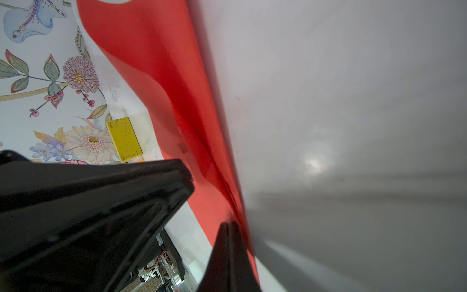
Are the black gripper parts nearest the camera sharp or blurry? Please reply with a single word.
Blurry
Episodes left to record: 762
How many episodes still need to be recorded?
762 episodes
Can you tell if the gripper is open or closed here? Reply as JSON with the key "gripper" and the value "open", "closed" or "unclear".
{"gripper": "unclear"}
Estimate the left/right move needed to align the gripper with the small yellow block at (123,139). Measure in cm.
left 15.5 centimetres
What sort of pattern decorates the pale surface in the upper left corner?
It has a floral pattern with coloured blooms, leaves and stems.
